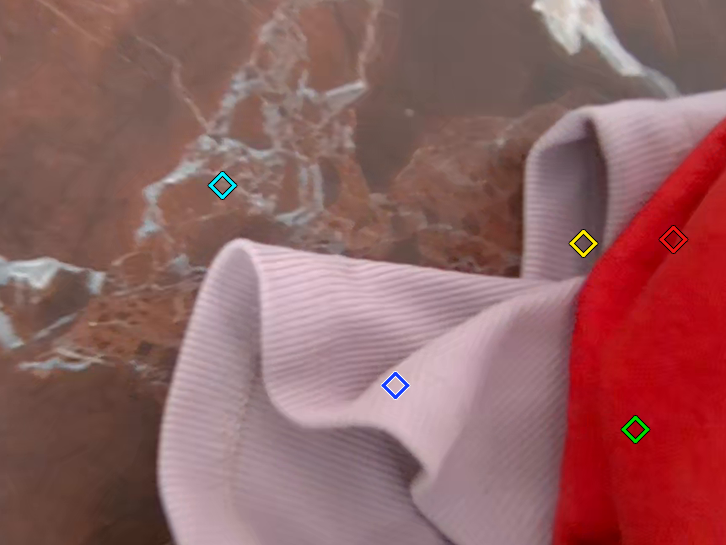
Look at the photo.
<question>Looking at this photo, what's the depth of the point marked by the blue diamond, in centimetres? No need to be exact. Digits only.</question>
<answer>12</answer>
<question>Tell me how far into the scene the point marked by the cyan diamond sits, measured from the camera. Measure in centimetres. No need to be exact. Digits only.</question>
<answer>13</answer>
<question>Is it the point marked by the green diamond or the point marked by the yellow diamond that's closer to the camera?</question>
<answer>point marked by the green diamond</answer>
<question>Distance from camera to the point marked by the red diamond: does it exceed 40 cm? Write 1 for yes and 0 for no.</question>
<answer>0</answer>
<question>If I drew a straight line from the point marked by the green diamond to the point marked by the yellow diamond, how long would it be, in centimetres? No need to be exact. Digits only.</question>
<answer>6</answer>
